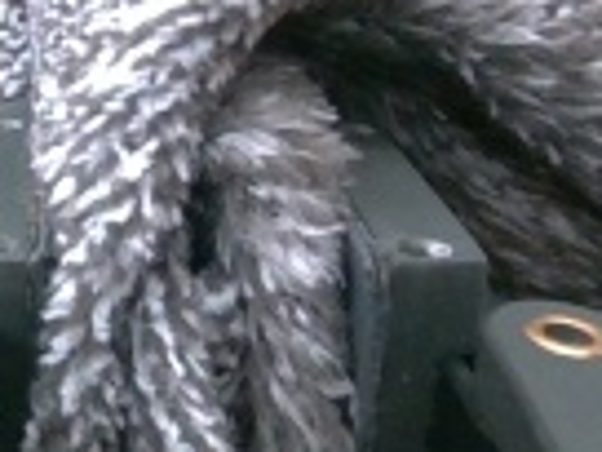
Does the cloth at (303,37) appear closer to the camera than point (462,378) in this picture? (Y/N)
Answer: N.
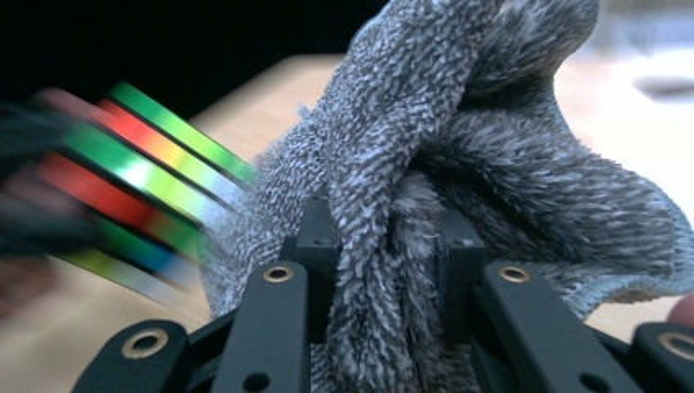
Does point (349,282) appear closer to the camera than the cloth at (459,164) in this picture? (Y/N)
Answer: Y.
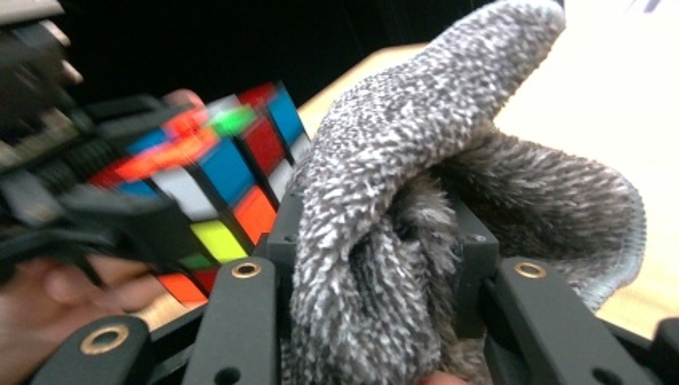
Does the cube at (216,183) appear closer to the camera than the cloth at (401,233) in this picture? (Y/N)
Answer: N.
